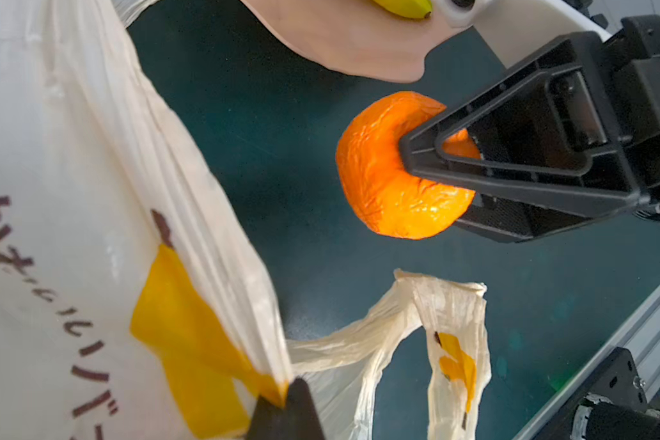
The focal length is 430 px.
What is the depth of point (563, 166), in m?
0.168
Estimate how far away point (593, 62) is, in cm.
16.4
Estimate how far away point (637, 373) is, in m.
0.476
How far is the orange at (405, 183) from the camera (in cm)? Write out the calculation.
True size: about 5.9 cm
Edge pixels: (378, 101), (424, 237)
Size in pixels = sqrt((424 - 378)^2 + (237 - 101)^2) = 144 px
Distance from the camera = focal length * true size / size in pixels = 430 * 5.9 / 144 = 17.6 cm
